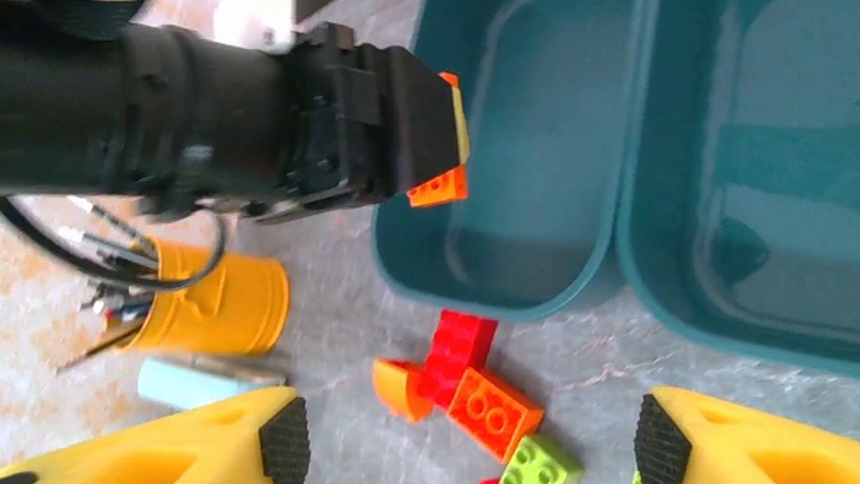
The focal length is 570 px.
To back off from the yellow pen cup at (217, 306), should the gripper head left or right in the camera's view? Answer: right
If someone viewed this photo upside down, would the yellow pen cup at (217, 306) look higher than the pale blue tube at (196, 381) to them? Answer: no
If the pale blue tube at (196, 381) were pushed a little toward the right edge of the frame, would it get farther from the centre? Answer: no
